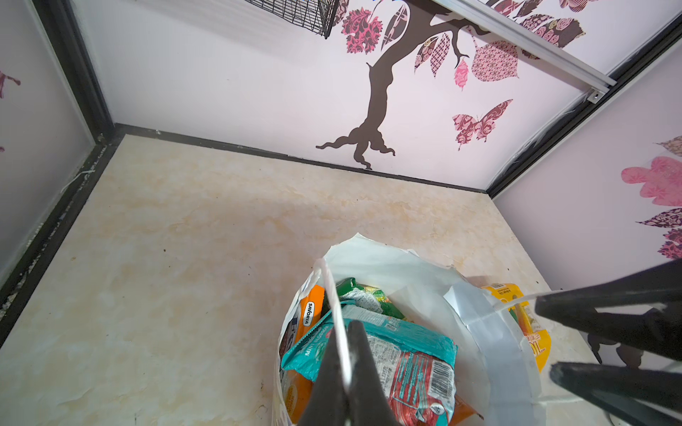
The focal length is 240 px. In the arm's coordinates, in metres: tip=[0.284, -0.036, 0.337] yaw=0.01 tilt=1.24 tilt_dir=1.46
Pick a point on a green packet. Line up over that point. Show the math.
Green packet: pixel (368, 296)
Spot straight below the gripper: (264, 415)
Gap right in the image ≈ 0.101 m
Gap up in the image ≈ 0.108 m
Image right, in the arm's axes = (cos(yaw), sin(yaw)) = (cos(0.01), sin(0.01)) = (1.000, 0.010)
Image up, in the arm's axes = (-sin(yaw), cos(yaw)) = (-0.010, 1.000)
Move = gap right · image right + gap up · image up = 0.101 · (1.000, 0.010) + 0.108 · (-0.010, 1.000) = (0.100, 0.109) m
Goal = tip + move = (0.284, -0.036) + (0.100, 0.109) = (0.384, 0.073) m
Length of the move = √(0.100² + 0.109²) = 0.148 m
Lined up already (within 0.02 m)? 0.148 ≥ 0.02, so no
